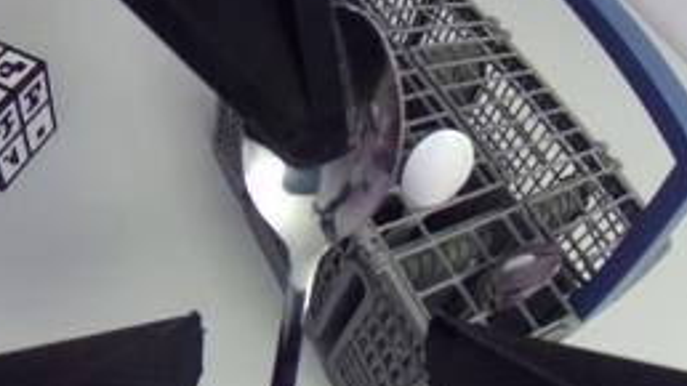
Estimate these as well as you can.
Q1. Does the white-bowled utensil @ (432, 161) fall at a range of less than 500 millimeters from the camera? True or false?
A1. true

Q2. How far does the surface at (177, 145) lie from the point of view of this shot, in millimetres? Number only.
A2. 382

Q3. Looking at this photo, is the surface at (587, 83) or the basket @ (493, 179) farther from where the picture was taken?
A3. surface at (587, 83)

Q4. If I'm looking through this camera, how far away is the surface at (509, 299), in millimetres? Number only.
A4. 218

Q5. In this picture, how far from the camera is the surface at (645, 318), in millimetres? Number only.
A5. 391

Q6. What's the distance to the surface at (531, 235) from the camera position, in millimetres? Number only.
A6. 248

